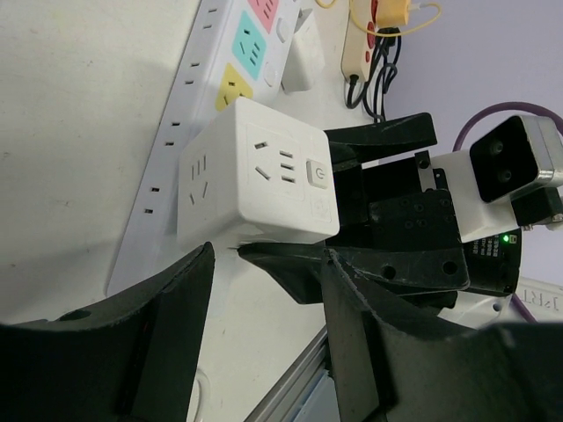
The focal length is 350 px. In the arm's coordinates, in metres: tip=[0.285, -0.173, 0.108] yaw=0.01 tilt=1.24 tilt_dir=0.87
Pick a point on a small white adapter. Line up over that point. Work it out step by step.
Small white adapter: at (257, 184)
Where the gripper would land: (140, 239)
Error right in the picture ≈ -0.006 m (measured parallel to the ground, though from here the point appears right of the landing spot)
Error up in the picture ≈ 0.030 m
Picture right, in the arm's axes = (cos(yaw), sin(yaw)) = (cos(0.01), sin(0.01)) = (1.000, 0.010)
Picture up, in the arm's axes = (-sin(yaw), cos(yaw)) = (-0.010, 1.000)
Move = error right × picture right + error up × picture up = -0.006 × (1.000, 0.010) + 0.030 × (-0.010, 1.000) = (-0.006, 0.030) m
New position = tip + move = (0.285, -0.173) + (-0.006, 0.030) = (0.279, -0.143) m
Length of the move = √((-0.006)² + 0.030²) = 0.031 m
Lined up already (within 0.02 m)? 0.031 ≥ 0.02, so no
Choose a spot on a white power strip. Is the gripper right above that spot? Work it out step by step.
White power strip: at (237, 47)
Where the gripper would land: (140, 239)
Error right in the picture ≈ 0.068 m
Error up in the picture ≈ 0.122 m
Picture right, in the arm's axes = (cos(yaw), sin(yaw)) = (cos(0.01), sin(0.01)) = (1.000, 0.010)
Picture up, in the arm's axes = (-sin(yaw), cos(yaw)) = (-0.010, 1.000)
Move = error right × picture right + error up × picture up = 0.068 × (1.000, 0.010) + 0.122 × (-0.010, 1.000) = (0.067, 0.123) m
New position = tip + move = (0.285, -0.173) + (0.067, 0.123) = (0.352, -0.050) m
Length of the move = √(0.067² + 0.123²) = 0.140 m
Lined up (within 0.02 m)? 0.140 ≥ 0.02, so no
